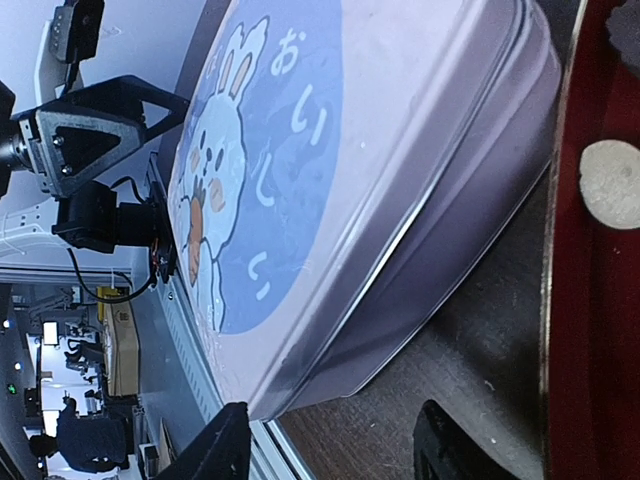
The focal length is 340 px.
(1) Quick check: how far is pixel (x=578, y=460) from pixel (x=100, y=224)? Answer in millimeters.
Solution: 481 mm
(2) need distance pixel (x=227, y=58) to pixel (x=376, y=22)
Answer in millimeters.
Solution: 98 mm
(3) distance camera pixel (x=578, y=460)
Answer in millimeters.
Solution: 67 mm
